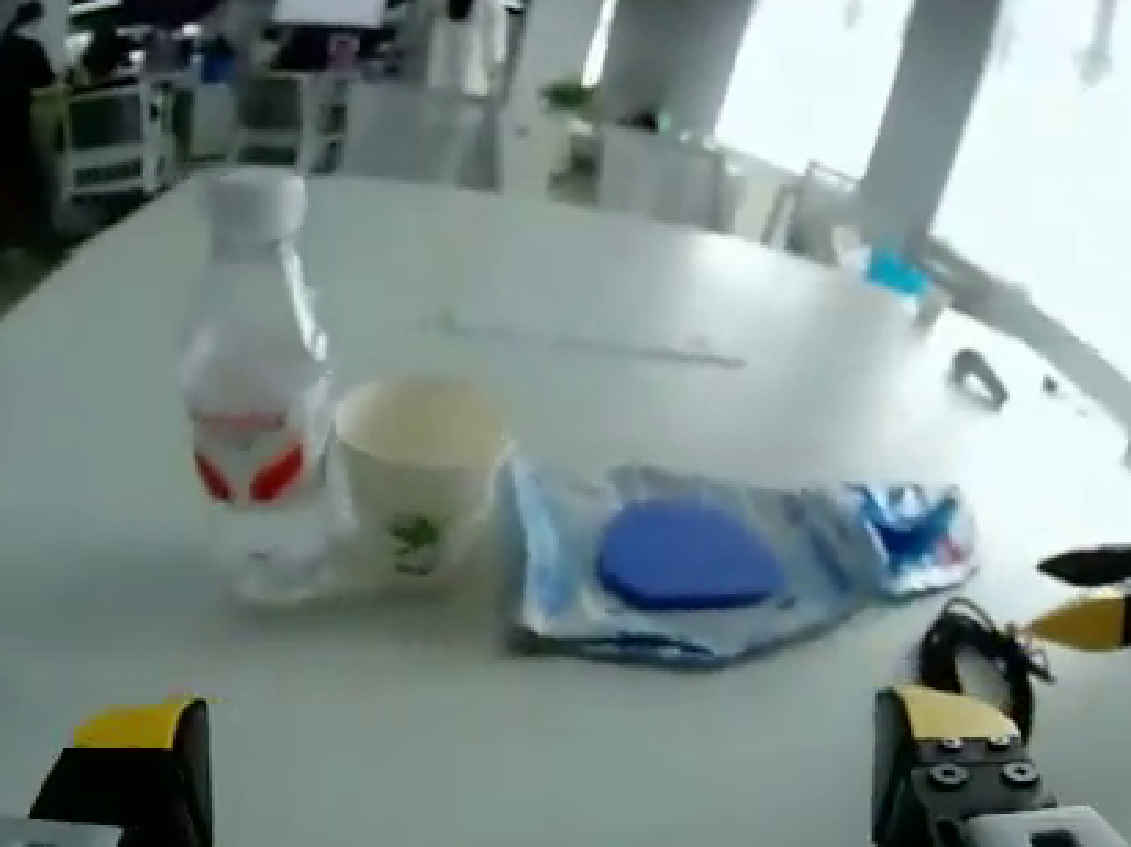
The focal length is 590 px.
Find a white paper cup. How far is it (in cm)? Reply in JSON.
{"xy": [430, 479], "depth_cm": 21.5}
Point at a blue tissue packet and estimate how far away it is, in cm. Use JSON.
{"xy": [859, 543], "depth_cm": 32.2}
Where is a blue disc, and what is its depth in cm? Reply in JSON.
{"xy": [670, 551], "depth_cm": 30.0}
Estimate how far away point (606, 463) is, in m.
0.376
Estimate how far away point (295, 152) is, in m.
2.210
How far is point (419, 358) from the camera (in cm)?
43.8
